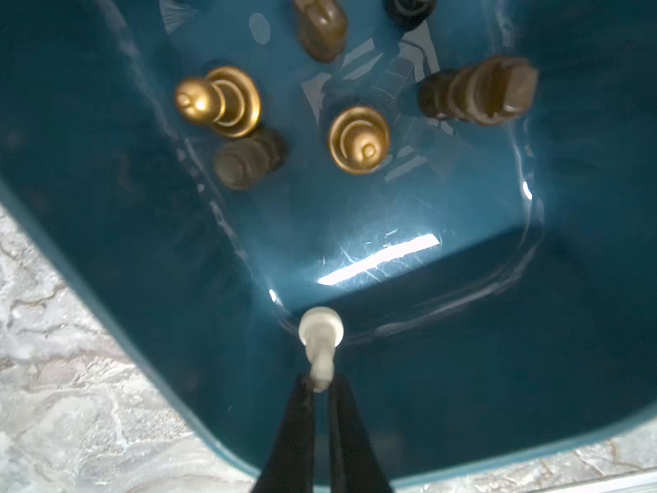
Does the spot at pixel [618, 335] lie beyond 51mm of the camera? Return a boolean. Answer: True
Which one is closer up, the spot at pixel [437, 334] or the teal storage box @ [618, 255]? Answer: teal storage box @ [618, 255]
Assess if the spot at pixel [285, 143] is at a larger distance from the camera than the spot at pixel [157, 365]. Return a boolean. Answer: True
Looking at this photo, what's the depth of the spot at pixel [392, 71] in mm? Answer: 105
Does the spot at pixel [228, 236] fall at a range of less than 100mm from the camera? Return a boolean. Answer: False
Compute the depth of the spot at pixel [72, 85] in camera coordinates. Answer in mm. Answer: 86
